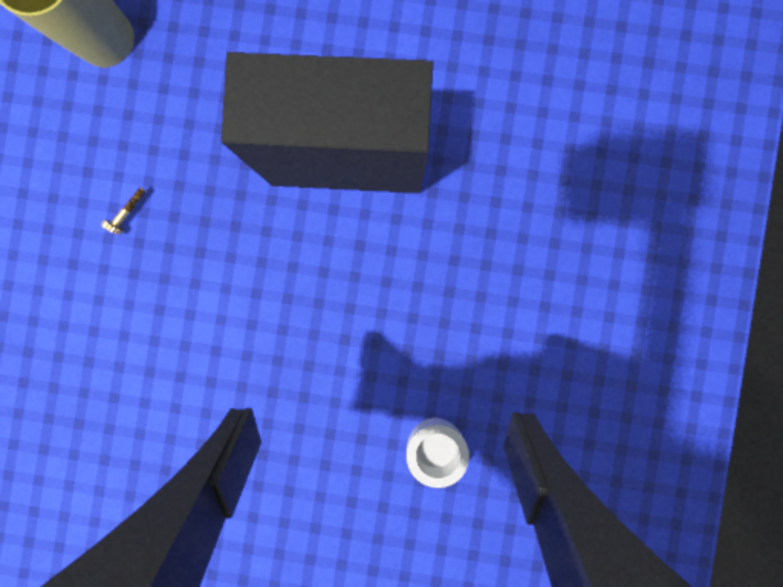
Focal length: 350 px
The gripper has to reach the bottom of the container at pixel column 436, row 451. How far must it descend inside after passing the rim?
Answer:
About 0.4 inches.
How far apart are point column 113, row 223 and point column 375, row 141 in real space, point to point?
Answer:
About 5.8 inches.
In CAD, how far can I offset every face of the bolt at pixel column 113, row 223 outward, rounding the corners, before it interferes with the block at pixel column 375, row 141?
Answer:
About 2.5 inches.
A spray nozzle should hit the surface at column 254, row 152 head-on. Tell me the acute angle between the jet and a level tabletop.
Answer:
About 0 degrees.
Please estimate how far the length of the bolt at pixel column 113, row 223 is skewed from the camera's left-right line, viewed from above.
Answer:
About 52 degrees.
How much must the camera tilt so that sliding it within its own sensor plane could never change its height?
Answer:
About 1 degree.
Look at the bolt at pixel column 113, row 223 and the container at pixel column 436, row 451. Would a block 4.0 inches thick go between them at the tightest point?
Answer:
Yes.
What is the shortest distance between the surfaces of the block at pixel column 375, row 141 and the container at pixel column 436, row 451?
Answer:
About 4.6 inches.
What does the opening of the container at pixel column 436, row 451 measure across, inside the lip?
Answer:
About 0.9 inches.
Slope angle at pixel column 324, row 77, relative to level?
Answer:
About 0 degrees.
